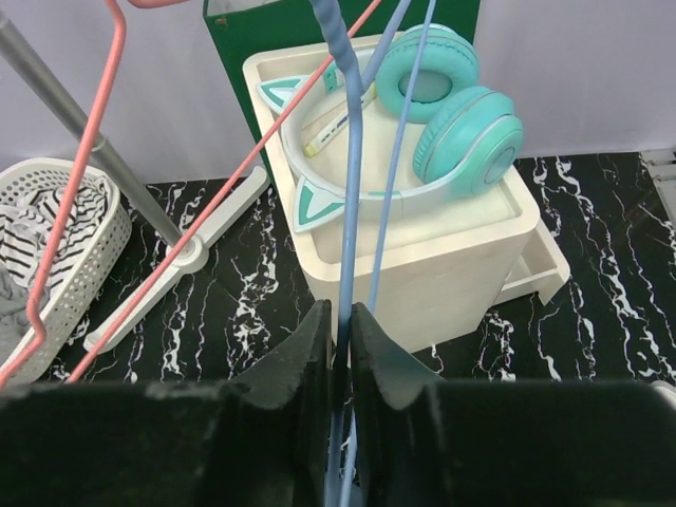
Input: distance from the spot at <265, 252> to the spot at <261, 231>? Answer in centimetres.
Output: 4.0
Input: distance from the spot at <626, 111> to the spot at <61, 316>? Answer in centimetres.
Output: 84.2
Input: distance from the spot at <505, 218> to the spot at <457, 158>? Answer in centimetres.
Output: 6.9
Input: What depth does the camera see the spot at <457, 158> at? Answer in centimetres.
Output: 30.0
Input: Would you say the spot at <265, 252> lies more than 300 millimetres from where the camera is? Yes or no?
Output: Yes.
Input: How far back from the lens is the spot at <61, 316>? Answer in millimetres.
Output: 560
